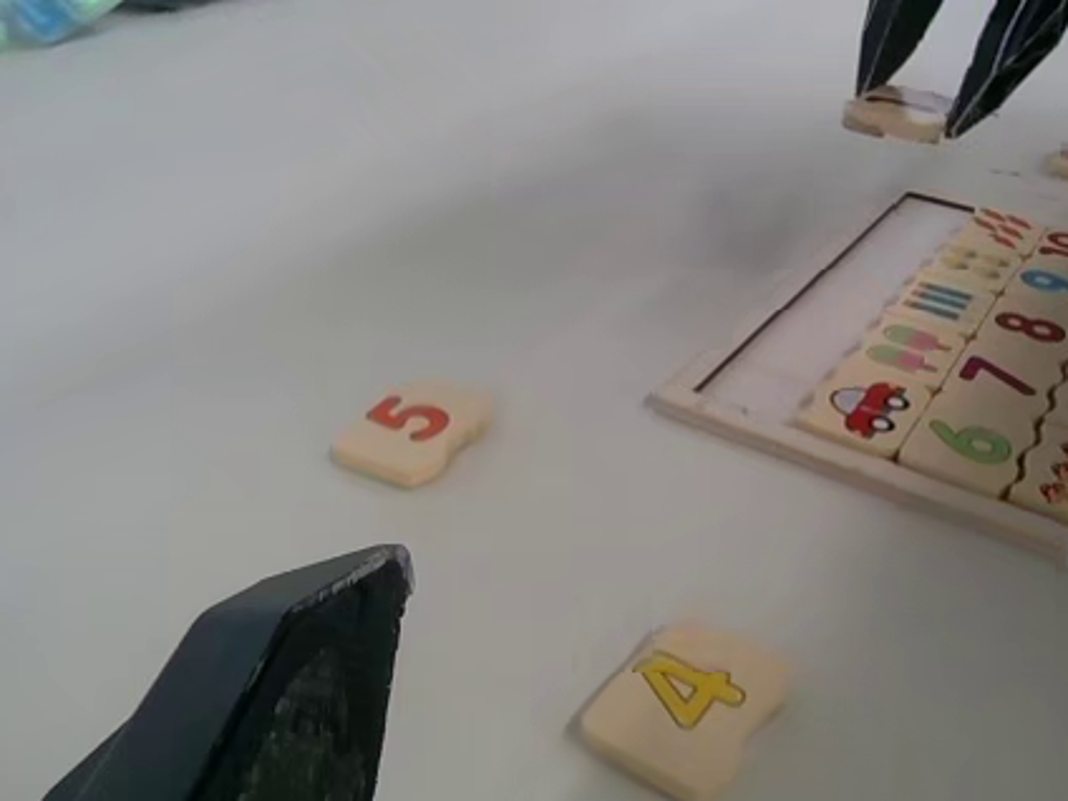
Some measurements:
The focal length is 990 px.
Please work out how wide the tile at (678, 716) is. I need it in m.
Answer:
~0.027 m
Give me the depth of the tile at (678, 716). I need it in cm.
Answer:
~17.8 cm
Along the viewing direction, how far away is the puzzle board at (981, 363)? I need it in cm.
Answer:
~28.4 cm
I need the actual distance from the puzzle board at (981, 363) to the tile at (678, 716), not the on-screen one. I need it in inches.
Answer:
~6.2 in
